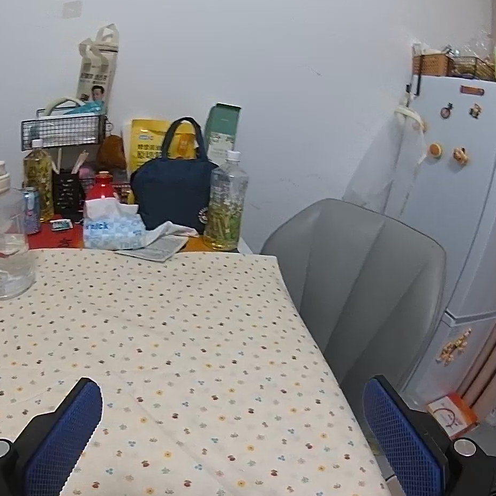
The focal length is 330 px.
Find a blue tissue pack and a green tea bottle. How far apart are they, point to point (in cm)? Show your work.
Blue tissue pack: at (109, 228), depth ≈ 67.7 cm
Green tea bottle: at (226, 202), depth ≈ 73.8 cm
Difference in the image plane ≈ 26.4 cm
Depth difference = 73.8 - 67.7 = 6.1 cm
Total distance = √(difference in the image plane² + depth difference²) = √(26.4² + 6.1²) = 27.1 cm
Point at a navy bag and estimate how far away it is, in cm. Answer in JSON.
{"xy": [172, 194], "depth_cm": 77.9}
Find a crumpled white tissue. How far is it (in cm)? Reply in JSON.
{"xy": [166, 231], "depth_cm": 78.7}
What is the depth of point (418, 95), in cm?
101.0
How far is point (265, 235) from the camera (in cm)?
129.2
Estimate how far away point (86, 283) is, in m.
0.566
